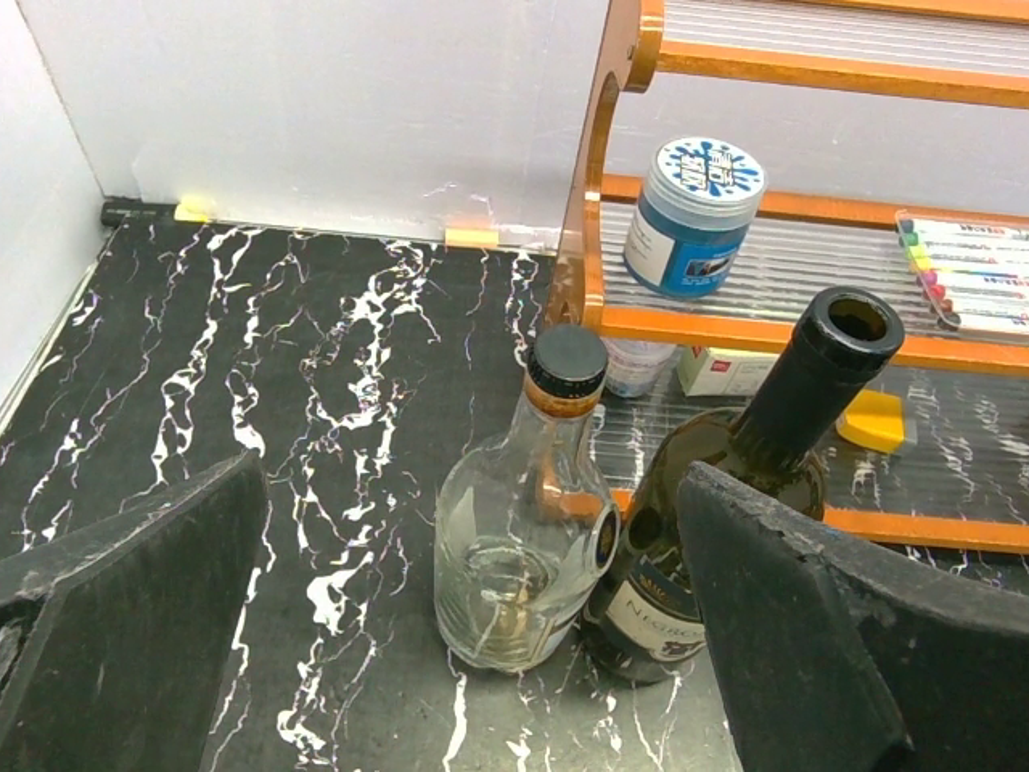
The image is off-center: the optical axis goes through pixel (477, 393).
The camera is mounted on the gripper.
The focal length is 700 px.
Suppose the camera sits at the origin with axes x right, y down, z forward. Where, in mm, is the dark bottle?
(82, 115, 353)
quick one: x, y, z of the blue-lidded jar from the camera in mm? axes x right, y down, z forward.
(121, -113, 370)
